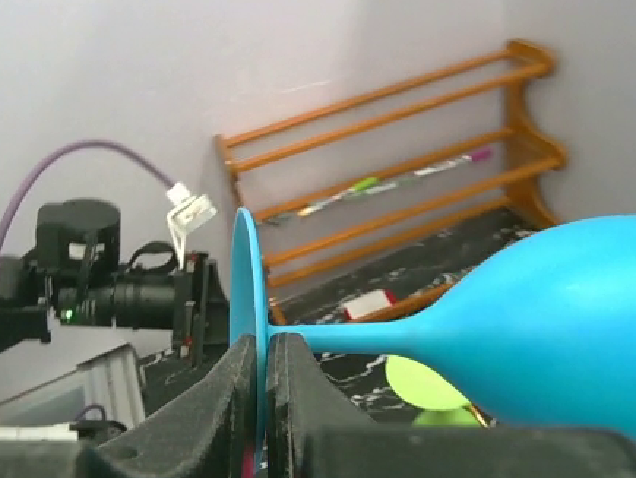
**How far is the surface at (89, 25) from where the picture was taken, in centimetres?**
71.7

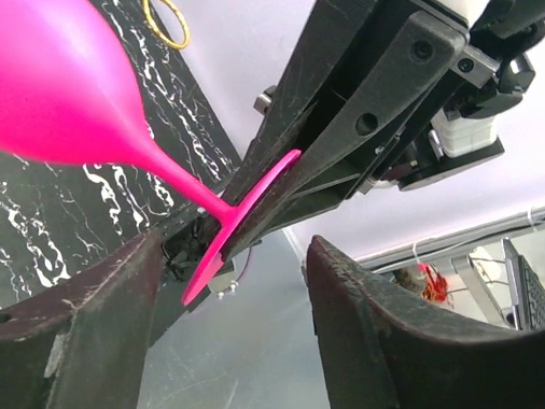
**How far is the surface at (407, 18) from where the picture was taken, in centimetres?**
16.4

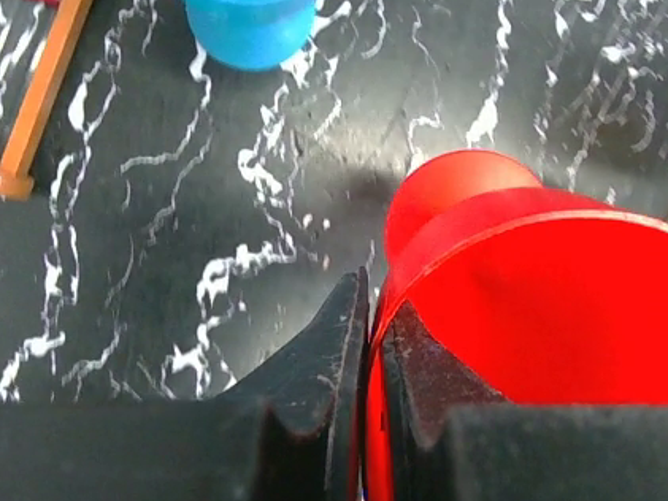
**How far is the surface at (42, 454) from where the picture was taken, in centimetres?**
3.4

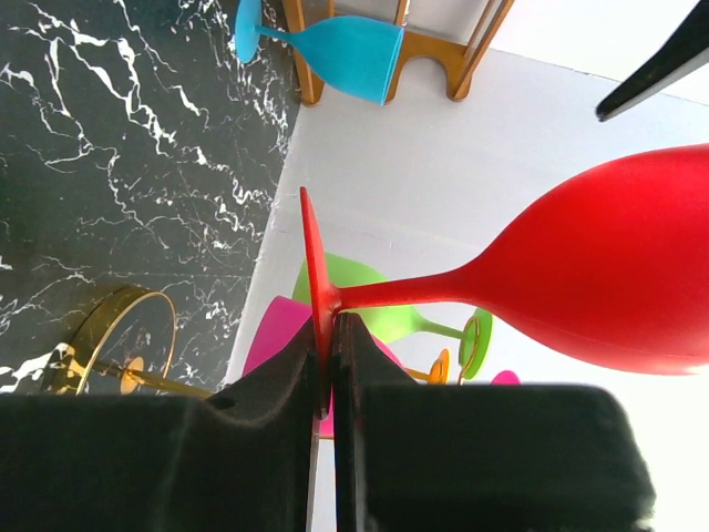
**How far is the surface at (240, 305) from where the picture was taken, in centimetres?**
77.4

